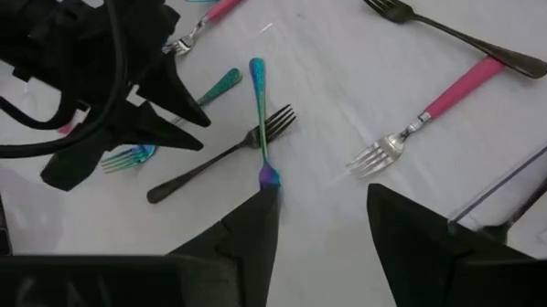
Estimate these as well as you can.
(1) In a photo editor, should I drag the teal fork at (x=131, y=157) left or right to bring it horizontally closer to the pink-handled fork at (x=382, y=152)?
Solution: right
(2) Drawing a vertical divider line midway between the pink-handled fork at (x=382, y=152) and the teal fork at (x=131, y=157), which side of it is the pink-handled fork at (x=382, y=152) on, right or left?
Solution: right
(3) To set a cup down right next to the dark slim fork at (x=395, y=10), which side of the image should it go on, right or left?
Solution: right
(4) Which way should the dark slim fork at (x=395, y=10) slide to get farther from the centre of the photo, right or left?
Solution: right
